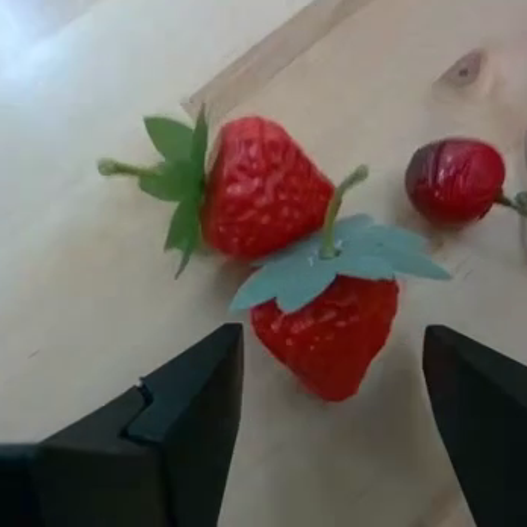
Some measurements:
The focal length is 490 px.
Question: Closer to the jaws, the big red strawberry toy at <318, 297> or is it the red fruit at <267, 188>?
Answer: big red strawberry toy

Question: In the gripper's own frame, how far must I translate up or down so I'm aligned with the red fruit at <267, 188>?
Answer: up: 3.4 cm

